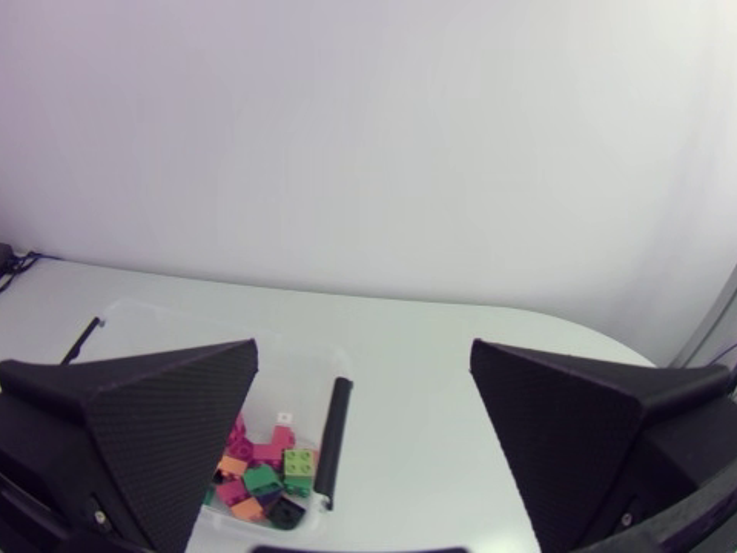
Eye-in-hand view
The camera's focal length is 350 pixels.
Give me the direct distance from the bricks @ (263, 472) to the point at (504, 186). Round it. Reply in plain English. Around 52 cm, point to point.
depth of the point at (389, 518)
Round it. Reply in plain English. Around 34 cm.
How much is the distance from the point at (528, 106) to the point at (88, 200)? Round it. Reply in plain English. Around 84 cm.
